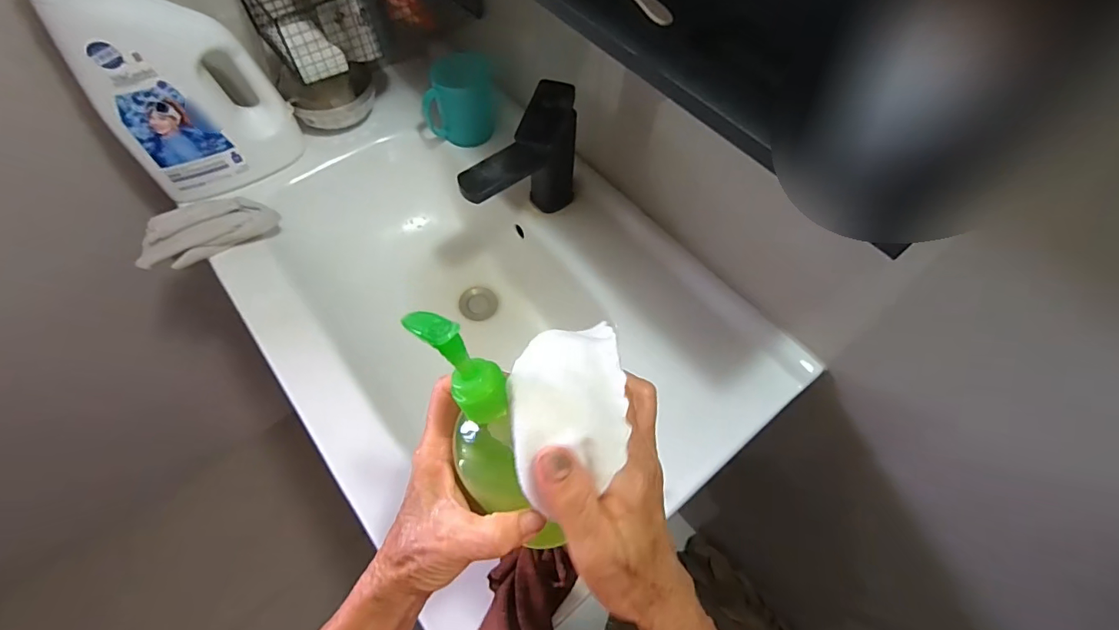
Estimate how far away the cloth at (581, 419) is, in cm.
24.4
